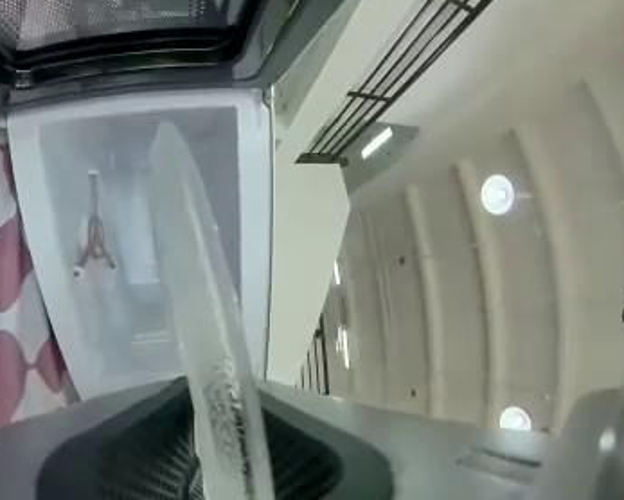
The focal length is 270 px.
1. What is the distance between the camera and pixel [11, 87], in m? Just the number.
0.091
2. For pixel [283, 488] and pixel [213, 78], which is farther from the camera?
pixel [213, 78]
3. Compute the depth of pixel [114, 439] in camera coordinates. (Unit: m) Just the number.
0.049
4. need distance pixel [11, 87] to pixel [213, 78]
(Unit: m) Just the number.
0.148
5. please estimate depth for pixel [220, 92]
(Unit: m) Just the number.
0.199
